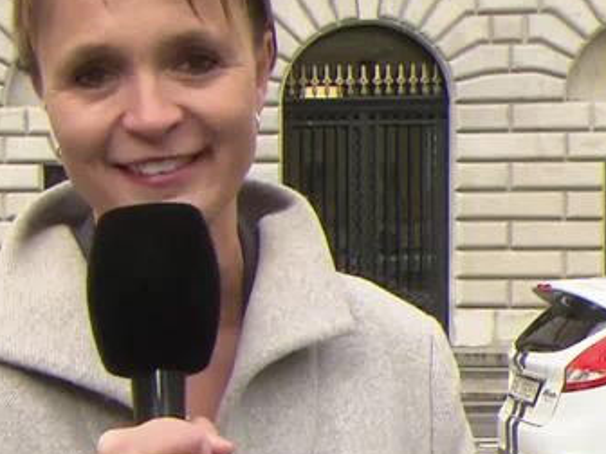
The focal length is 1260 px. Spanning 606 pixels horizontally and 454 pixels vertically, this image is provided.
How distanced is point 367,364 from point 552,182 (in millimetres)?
18614

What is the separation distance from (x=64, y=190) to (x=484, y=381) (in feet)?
51.8

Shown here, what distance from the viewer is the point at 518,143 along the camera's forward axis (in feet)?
65.3

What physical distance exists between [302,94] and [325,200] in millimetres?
1698

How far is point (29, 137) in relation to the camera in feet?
62.6

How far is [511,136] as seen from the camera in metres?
19.9

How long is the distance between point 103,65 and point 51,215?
32 centimetres

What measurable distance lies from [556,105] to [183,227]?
19.0m

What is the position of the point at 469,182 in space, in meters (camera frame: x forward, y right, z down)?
(19.82, 2.51, -0.67)

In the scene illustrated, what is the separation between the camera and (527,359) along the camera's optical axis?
7.78 m

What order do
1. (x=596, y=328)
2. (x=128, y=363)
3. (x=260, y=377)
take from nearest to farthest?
(x=128, y=363) < (x=260, y=377) < (x=596, y=328)

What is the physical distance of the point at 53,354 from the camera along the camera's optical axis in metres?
1.53

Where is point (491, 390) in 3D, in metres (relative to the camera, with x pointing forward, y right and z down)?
(16.20, 2.34, 2.06)

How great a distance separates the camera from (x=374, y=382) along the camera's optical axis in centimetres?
172

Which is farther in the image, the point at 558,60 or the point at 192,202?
the point at 558,60

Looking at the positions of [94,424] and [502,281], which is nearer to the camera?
[94,424]

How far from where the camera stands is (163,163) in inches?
61.6

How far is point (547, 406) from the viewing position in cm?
746

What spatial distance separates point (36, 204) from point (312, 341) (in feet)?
1.45

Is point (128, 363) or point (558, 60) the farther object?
point (558, 60)

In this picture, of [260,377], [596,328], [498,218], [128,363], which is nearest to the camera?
[128,363]

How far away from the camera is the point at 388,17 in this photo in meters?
19.8

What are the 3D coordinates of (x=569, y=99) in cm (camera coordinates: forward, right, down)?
(2012, 403, -194)
